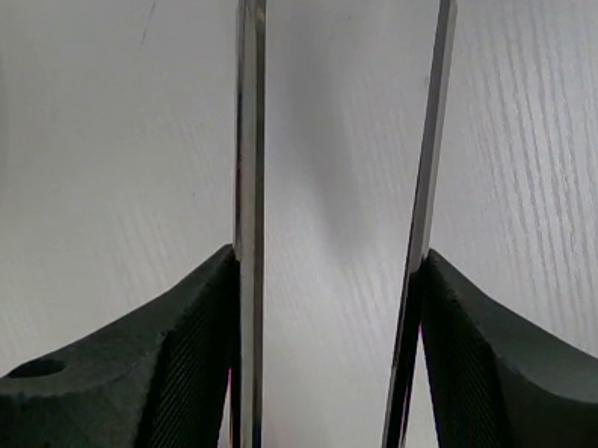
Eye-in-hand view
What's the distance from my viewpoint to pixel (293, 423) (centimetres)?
28.0

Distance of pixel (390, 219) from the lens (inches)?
9.6

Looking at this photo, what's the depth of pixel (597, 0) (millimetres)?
207

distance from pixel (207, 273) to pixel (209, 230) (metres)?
0.134

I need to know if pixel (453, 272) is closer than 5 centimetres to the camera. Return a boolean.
false

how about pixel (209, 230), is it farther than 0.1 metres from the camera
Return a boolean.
true

